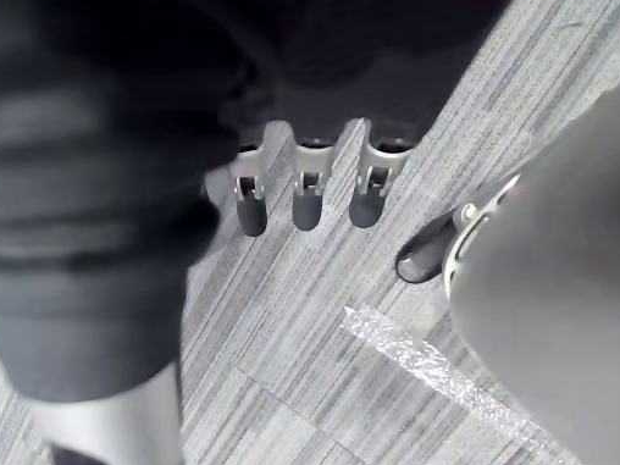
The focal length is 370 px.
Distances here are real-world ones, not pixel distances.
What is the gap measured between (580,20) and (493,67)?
0.11 meters

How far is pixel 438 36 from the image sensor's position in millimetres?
78

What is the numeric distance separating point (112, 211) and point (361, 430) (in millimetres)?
653

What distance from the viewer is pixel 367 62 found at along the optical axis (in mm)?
81

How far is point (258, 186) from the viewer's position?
6.76 inches

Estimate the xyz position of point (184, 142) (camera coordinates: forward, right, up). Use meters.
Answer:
(0.056, -0.019, 0.014)

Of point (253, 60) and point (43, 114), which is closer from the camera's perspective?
point (43, 114)

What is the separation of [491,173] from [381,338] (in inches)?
11.38

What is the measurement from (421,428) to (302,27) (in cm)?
64.6

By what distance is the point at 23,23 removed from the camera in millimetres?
40

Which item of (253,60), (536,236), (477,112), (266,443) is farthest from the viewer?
(266,443)

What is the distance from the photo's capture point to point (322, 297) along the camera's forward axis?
0.61 m

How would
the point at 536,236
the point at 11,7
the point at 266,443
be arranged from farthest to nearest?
the point at 266,443, the point at 536,236, the point at 11,7

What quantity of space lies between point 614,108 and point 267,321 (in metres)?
0.55

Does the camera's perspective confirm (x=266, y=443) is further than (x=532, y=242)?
Yes

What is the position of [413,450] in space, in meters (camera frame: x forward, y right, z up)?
(0.582, 0.166, -0.354)

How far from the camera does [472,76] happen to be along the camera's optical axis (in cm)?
54.0

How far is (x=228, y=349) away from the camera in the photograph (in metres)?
0.65

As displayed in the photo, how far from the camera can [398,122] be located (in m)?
0.10

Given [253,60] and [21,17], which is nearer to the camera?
[21,17]

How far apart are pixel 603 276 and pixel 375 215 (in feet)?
0.29

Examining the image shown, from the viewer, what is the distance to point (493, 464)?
1.826 ft

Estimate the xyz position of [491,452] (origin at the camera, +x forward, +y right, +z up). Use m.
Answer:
(0.557, 0.277, -0.337)
